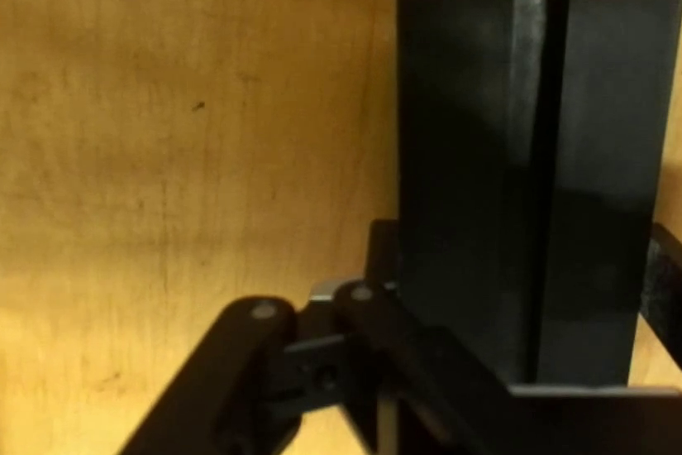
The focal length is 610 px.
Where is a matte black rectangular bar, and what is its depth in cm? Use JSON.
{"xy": [625, 19], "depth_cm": 12.9}
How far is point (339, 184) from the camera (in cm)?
17.0
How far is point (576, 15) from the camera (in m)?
0.129
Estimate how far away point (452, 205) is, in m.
0.140
